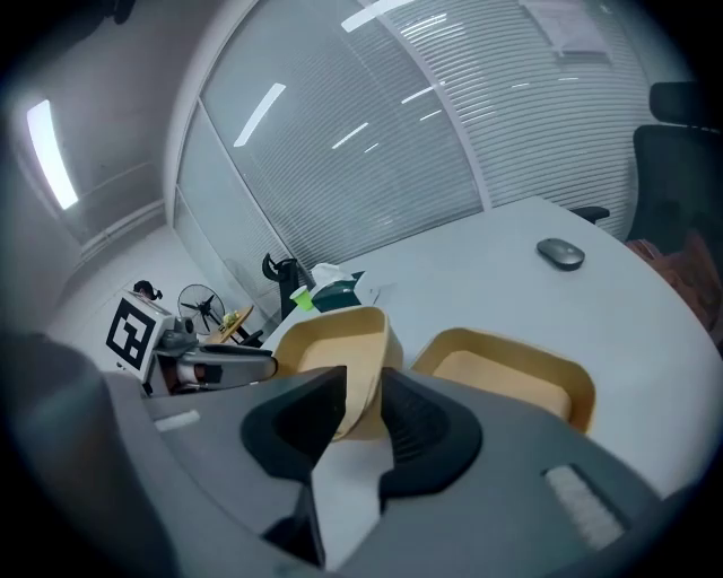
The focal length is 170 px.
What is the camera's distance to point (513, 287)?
0.227m

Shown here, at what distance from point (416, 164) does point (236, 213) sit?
4.112 feet

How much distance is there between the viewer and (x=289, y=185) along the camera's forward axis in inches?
30.52

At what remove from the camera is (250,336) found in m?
1.129

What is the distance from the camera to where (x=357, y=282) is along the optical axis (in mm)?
384

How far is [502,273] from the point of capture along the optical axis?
0.264m

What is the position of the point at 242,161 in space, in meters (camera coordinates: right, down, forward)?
(-0.738, -0.758, 0.766)

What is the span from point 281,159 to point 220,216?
35.96 inches

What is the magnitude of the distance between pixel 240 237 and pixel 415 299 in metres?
1.470

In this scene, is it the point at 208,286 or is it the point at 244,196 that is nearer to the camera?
the point at 244,196

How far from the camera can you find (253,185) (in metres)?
0.849

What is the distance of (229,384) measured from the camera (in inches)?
5.07

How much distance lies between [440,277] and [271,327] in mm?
2196

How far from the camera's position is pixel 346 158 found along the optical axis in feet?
2.010

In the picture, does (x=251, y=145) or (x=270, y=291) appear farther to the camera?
(x=270, y=291)

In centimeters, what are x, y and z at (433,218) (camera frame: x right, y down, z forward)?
(28.1, -27.8, 63.9)

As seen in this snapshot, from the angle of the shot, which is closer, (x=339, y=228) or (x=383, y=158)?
(x=383, y=158)
